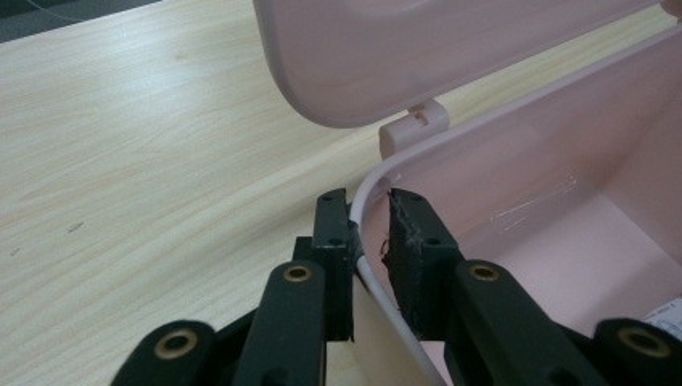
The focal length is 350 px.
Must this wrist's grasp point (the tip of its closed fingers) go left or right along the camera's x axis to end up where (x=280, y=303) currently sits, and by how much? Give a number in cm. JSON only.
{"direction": "left", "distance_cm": 2.1}

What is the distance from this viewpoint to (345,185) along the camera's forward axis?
9.32 inches

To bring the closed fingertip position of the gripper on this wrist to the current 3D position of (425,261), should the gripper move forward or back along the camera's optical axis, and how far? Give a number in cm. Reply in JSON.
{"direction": "back", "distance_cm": 3.9}

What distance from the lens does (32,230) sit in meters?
0.209

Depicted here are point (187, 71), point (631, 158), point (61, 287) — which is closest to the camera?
point (61, 287)

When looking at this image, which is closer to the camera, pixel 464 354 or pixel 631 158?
pixel 464 354

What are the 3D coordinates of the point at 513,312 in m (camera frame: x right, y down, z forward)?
(0.029, 0.020, 0.058)

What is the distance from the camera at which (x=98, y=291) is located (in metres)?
0.194

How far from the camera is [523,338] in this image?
0.052 metres

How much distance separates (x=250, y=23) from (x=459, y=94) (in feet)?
0.640

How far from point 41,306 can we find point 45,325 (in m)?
0.012

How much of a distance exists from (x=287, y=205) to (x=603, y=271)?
0.643 ft

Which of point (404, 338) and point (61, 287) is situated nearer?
point (404, 338)

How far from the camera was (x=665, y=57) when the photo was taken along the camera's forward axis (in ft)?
0.489

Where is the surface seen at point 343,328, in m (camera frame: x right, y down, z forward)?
(0.001, 0.030, 0.077)

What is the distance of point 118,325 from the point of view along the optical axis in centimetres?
18.6

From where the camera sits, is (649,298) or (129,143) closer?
(649,298)

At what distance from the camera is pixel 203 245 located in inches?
8.28

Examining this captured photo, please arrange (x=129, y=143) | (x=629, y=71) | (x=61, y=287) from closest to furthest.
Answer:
(x=629, y=71)
(x=61, y=287)
(x=129, y=143)

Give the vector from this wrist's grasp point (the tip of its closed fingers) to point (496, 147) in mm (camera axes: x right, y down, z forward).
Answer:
(51, -24, 23)

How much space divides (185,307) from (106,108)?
0.549 ft

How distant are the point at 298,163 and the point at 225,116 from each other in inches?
2.71

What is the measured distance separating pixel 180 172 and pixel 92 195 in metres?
0.056

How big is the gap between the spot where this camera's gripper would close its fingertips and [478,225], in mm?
128

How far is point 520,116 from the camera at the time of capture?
0.120m

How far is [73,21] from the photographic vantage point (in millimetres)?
1230

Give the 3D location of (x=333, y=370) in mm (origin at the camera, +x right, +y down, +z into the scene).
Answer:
(-3, 93, 180)
